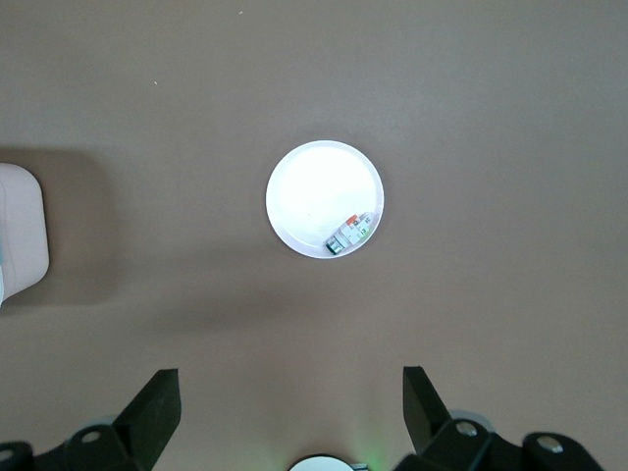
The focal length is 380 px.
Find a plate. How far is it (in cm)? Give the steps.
Pixel: (326, 182)
Endpoints: (324, 140), (324, 258)
Size in the image = 258 - 140 = 118 px
True size ~ 18.4 cm
Depth = focal length * true size / size in the image = 380 * 18.4 / 118 = 59.3 cm
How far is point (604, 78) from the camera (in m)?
0.581
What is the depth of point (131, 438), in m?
0.114
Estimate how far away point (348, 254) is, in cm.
62.6
